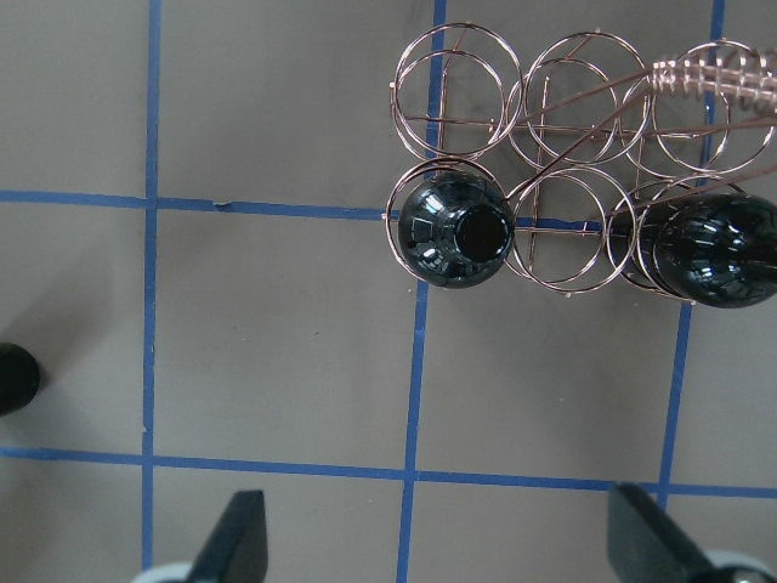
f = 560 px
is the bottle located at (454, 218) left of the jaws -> nope
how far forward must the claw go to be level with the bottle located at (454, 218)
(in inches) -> ~4.0 inches
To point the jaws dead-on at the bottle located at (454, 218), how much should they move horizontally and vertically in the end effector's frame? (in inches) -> 0.6 inches to the right, then 3.3 inches up
